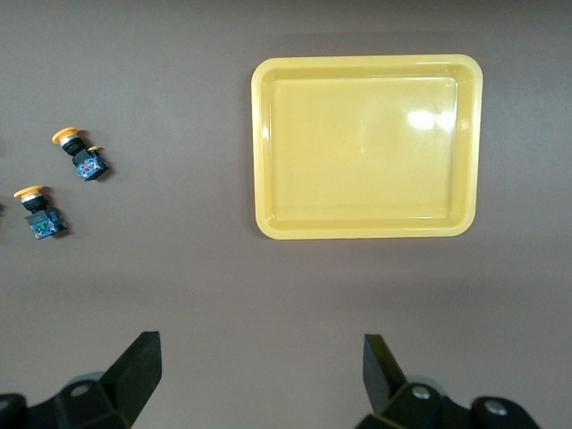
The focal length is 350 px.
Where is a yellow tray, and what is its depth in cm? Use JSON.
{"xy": [366, 140], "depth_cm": 53.4}
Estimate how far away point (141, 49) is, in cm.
52.0
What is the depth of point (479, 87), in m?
0.50
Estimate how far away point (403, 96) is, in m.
0.52
